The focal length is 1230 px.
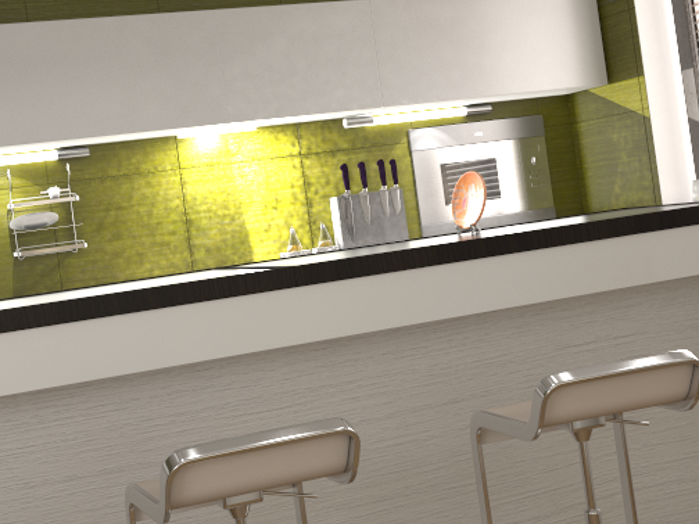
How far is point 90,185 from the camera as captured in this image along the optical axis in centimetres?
469

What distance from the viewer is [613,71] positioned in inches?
205

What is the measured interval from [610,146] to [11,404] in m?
3.14

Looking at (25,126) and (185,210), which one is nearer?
(25,126)

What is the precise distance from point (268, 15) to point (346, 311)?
6.10ft

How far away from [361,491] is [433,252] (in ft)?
2.25

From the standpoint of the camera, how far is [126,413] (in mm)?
3119

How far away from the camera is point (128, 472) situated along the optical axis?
312 centimetres

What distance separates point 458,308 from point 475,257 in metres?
0.14

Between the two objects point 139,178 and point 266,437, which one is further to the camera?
point 139,178

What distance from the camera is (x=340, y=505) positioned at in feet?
11.0

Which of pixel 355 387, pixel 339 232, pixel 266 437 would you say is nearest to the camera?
pixel 266 437

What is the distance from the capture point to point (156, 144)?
4.80 m

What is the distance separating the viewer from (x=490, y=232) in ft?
12.3

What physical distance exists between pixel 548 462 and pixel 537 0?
225 cm

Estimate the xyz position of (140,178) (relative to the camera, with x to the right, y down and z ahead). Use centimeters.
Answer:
(-82, -33, 477)

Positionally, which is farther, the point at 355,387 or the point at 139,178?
the point at 139,178

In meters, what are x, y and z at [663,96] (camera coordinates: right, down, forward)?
(1.28, -0.68, 5.07)

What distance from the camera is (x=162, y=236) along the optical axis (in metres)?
4.81

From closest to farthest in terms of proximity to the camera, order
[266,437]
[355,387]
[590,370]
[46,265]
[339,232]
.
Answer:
1. [266,437]
2. [590,370]
3. [355,387]
4. [46,265]
5. [339,232]

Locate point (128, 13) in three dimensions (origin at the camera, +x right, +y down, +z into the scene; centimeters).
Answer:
(-87, -98, 476)

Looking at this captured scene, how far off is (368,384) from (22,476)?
3.11 feet

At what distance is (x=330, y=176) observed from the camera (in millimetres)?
5092
